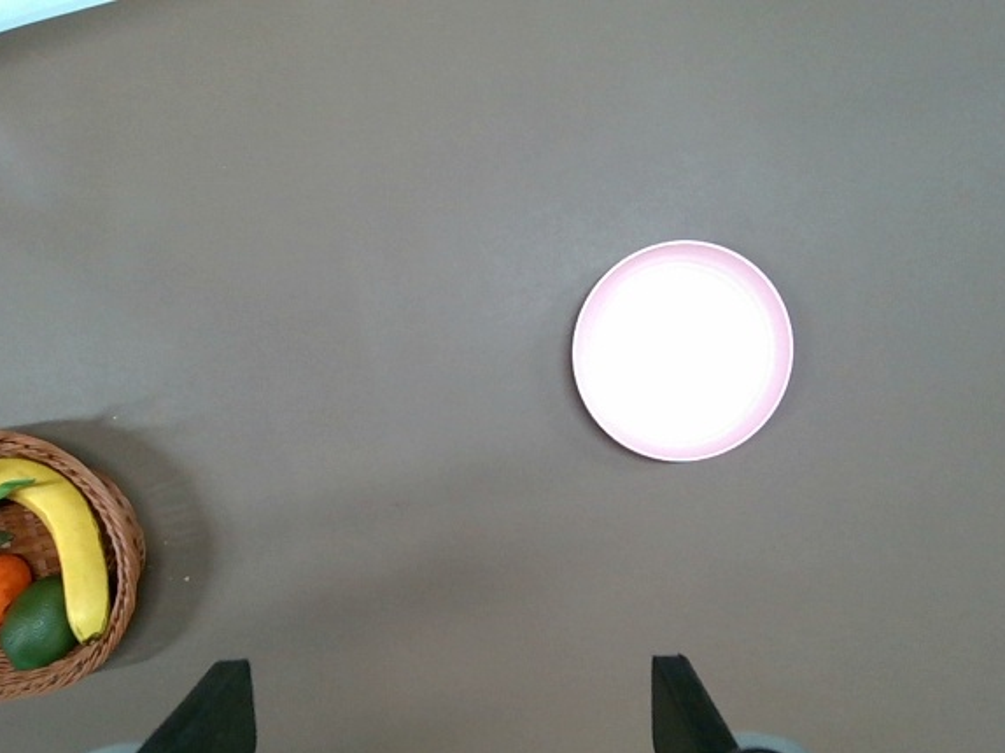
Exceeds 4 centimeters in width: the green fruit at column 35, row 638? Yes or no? yes
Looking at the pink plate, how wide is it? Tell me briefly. Somewhere near 19.5 centimeters.
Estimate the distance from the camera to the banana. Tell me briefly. Estimated at 59.9 centimeters.
